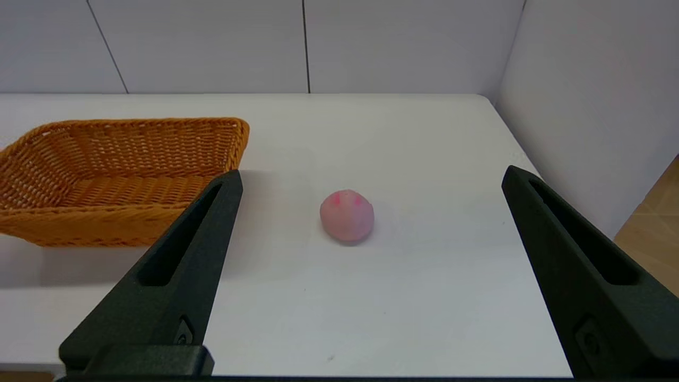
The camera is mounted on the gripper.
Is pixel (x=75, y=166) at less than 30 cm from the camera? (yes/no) No.
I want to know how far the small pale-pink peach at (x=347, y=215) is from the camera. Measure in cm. Approximately 36.0 cm.
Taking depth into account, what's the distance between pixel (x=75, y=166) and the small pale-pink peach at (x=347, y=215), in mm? Approximately 387 mm.
